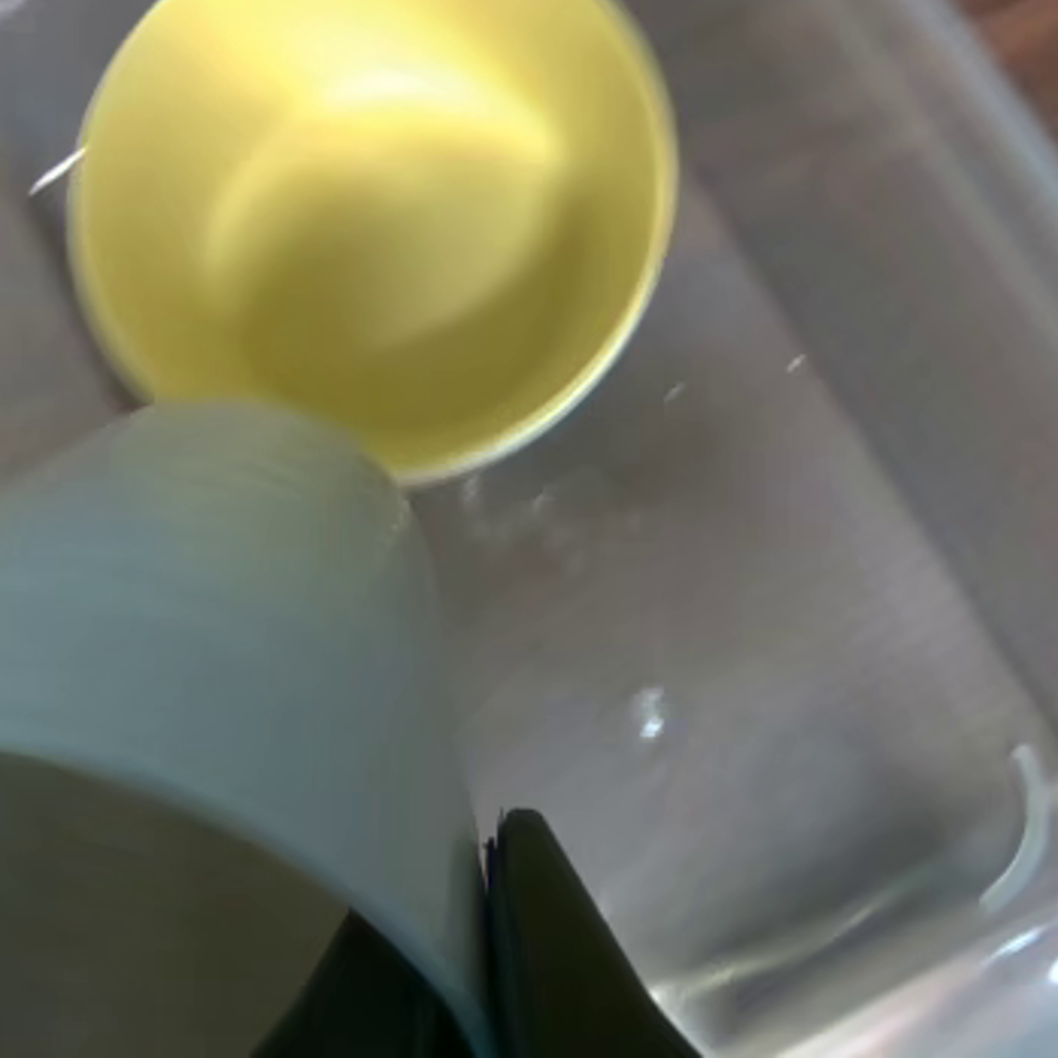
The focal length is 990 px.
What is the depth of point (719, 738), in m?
0.24
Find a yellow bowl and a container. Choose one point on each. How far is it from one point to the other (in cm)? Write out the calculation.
Yellow bowl: at (374, 192), depth ≈ 24.5 cm
Container: at (941, 689), depth ≈ 23.3 cm
Difference in the image plane ≈ 18.2 cm
Depth difference = 24.5 - 23.3 = 1.2 cm
Distance = √(difference in the image plane² + depth difference²) = √(18.2² + 1.2²) = 18.2 cm
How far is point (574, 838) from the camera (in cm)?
23.9
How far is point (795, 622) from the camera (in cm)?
23.8
